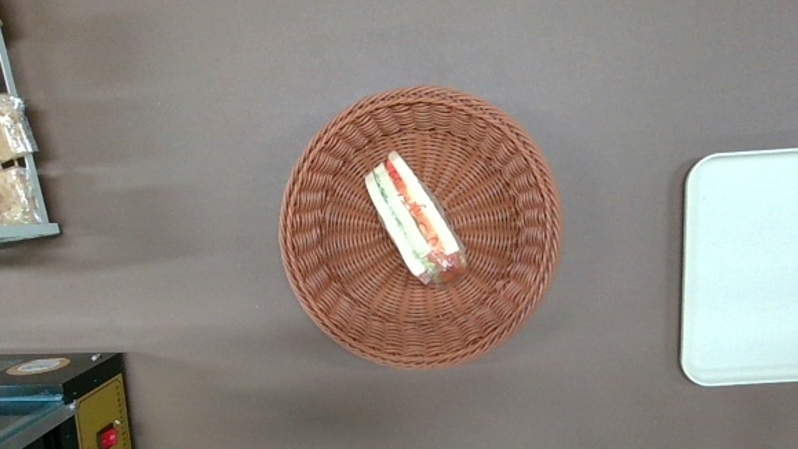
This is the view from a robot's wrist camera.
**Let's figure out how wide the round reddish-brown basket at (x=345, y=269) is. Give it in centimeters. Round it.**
About 29 cm.

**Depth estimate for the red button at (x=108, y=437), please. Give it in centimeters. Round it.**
About 60 cm.

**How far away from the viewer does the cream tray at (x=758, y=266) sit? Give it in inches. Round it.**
About 24 in.

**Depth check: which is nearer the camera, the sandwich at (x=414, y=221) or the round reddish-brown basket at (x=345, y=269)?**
The sandwich.

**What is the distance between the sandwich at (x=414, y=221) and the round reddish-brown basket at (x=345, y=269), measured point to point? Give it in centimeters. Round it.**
About 13 cm.

